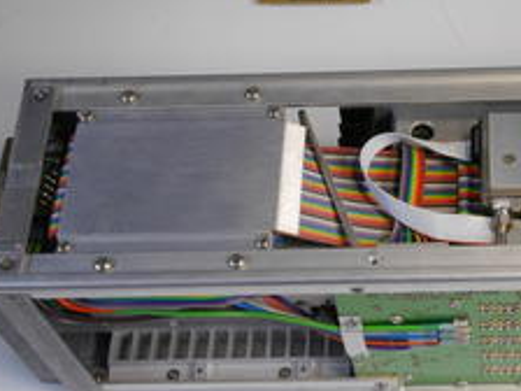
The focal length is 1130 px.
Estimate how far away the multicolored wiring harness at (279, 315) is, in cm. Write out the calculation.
Opposite edges: (55, 300), (441, 343)
Actual size: about 17.9 cm
Size in pixels = sqrt((441 - 55)^2 + (343 - 300)^2) = 388 px
Depth = focal length * actual size / size in pixels = 1130 * 17.9 / 388 = 52.1 cm
